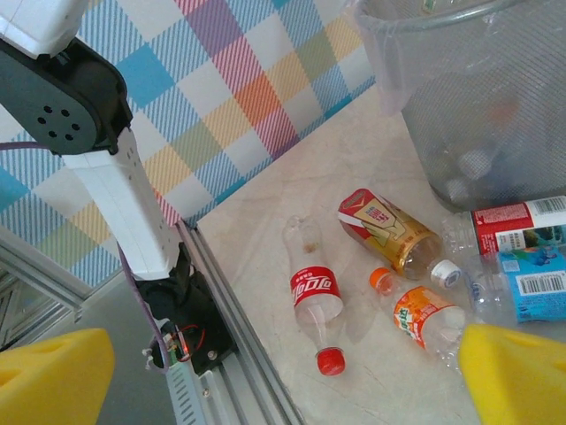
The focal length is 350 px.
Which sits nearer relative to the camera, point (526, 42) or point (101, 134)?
point (526, 42)

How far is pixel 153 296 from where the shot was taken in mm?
465

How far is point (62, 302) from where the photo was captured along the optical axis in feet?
2.49

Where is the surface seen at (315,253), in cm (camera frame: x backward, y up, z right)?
(-48.2, -5.5, 5.0)

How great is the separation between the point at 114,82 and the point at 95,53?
32 mm

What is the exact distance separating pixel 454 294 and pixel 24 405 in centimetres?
39.5

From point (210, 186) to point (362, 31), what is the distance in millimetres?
550

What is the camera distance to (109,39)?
616 mm

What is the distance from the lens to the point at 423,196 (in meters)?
0.53

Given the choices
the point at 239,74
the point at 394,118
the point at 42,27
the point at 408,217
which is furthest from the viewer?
the point at 239,74

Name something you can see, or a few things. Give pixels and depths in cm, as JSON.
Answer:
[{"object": "cola bottle", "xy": [316, 297], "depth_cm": 42.3}]

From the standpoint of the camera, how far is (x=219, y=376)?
48.0 cm

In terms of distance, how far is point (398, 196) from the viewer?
0.55 meters

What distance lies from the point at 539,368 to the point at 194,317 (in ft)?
1.66

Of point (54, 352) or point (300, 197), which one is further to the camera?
point (300, 197)

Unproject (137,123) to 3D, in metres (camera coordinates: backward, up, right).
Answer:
(-0.696, 0.182, -0.284)

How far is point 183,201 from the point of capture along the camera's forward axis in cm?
81.3

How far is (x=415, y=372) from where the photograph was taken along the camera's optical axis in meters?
0.37
